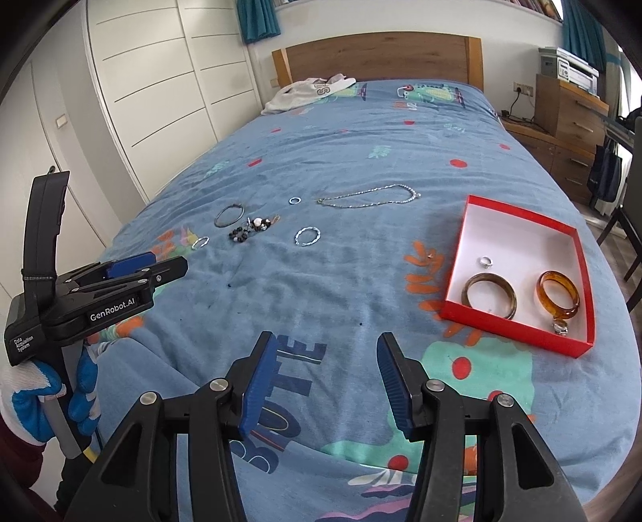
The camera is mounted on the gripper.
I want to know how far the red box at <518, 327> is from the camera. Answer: Approximately 19.5 cm
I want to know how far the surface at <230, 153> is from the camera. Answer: Approximately 81.1 cm
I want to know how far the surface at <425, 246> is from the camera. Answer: Approximately 32.3 cm
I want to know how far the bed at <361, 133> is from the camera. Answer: Approximately 68.2 cm
